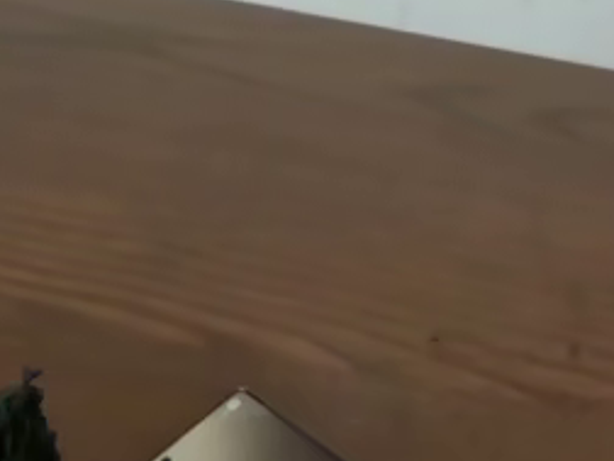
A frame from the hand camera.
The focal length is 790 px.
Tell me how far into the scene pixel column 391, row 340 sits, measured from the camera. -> 0.343 meters
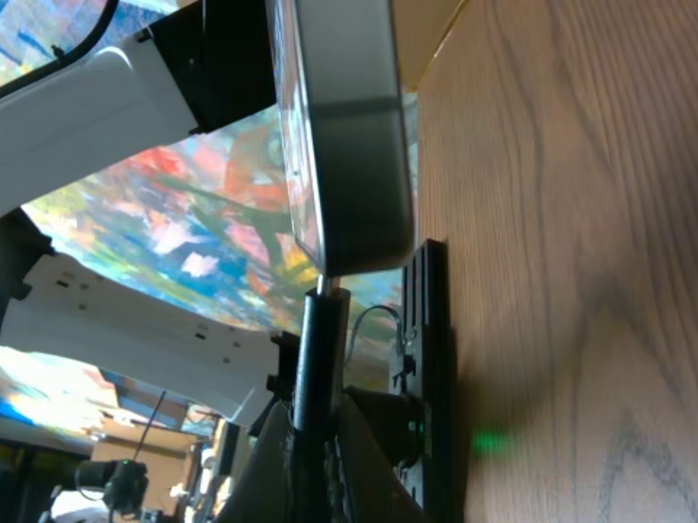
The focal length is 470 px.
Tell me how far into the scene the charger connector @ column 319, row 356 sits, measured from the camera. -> 0.078 meters
